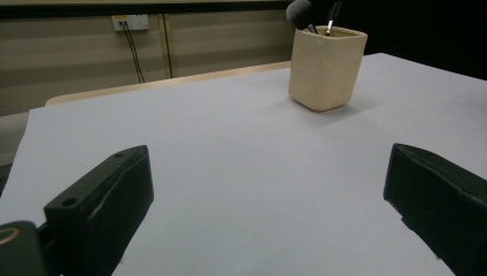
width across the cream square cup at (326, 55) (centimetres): 9.7
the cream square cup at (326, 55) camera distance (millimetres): 324
